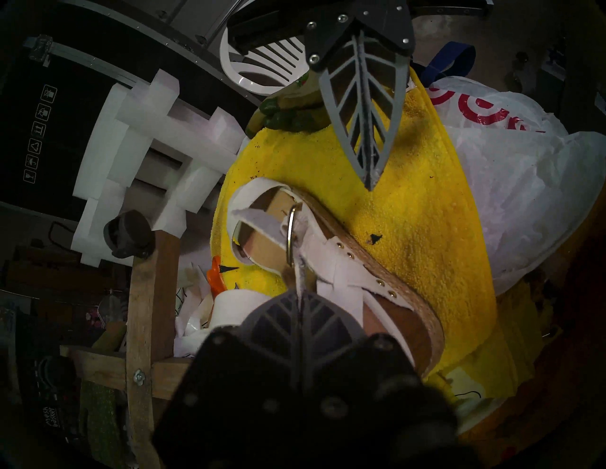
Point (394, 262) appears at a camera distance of six inches.
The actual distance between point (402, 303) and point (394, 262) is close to two inches.
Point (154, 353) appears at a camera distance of nine inches.
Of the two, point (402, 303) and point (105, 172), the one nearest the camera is point (402, 303).
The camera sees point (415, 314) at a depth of five inches.
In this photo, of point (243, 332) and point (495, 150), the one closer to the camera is point (243, 332).
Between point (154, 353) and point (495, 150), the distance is fourteen inches.
